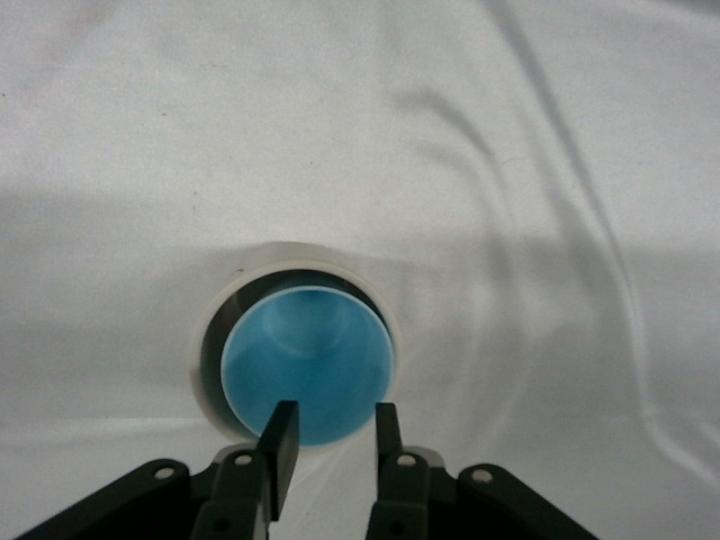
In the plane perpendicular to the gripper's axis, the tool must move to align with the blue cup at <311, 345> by 0.02 m to the left and 0.01 m up.
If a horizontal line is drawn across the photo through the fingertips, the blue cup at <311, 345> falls above it.
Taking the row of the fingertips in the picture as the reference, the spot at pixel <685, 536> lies below it.
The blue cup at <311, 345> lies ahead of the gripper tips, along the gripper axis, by 0.11 m.
